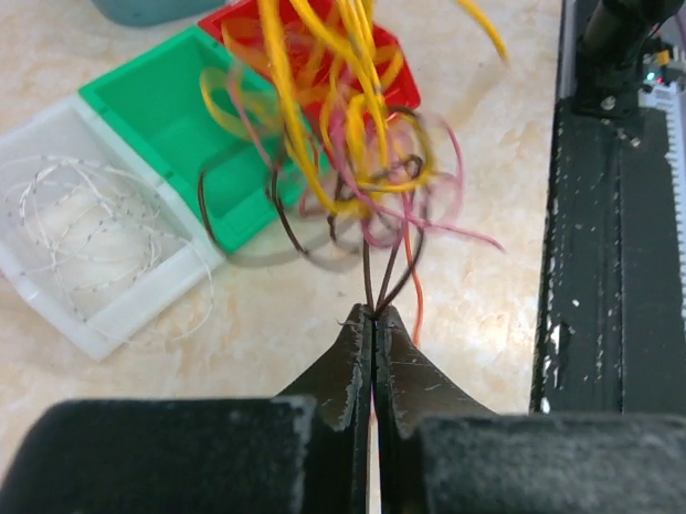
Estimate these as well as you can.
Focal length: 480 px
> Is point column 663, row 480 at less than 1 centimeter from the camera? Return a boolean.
False
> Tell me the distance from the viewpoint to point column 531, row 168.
46.1 centimeters
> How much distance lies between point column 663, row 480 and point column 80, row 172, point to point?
49.0 centimeters
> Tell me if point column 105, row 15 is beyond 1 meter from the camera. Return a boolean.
False
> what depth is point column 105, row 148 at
40.3 centimeters
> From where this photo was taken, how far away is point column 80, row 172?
43.8 centimeters
